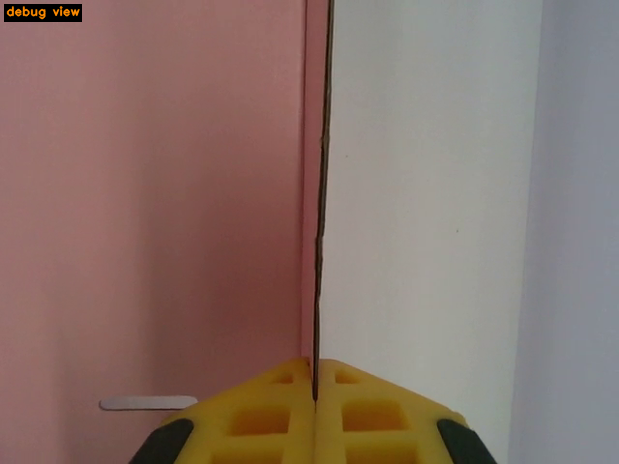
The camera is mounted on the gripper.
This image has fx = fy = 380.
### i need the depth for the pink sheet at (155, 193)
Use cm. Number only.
14.1

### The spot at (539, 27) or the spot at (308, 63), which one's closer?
spot at (308, 63)

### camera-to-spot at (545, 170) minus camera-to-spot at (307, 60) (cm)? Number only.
25.9

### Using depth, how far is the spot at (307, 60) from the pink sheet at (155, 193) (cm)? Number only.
10.1

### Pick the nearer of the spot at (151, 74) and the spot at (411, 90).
spot at (151, 74)

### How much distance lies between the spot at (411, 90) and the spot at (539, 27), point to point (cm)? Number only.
26.1

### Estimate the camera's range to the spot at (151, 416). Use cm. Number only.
14.9

